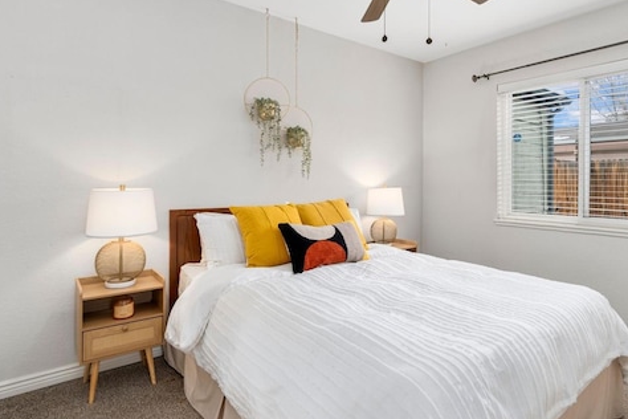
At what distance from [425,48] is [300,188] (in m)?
2.05

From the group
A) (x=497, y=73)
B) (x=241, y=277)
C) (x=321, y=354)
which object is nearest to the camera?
(x=321, y=354)

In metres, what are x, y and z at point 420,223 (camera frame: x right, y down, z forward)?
(1.28, 0.16, 4.55)

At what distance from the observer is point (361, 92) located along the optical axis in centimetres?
389

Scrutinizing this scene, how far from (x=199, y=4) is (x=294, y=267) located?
211 centimetres

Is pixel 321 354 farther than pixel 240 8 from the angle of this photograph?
No

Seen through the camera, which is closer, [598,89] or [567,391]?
[567,391]

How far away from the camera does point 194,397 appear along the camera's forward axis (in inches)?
88.7

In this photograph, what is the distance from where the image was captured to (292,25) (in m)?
3.36

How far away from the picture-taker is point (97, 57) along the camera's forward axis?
2.59 meters

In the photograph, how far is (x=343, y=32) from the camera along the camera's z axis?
3.56 meters

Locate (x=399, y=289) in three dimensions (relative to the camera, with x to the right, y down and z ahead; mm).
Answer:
(455, 416, 2037)

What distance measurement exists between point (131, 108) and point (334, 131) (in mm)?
1765

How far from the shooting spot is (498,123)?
12.1 ft

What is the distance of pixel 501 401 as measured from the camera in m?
1.28

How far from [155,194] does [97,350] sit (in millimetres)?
1034

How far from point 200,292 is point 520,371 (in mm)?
1619

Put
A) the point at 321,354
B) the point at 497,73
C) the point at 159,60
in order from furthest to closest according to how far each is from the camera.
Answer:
the point at 497,73 → the point at 159,60 → the point at 321,354

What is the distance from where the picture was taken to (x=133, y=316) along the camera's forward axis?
2476 mm

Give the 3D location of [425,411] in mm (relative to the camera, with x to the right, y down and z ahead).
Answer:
(322, 569, 1118)

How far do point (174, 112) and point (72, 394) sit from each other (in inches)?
73.7

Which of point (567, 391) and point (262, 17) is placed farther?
point (262, 17)

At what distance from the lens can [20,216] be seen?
7.99 ft
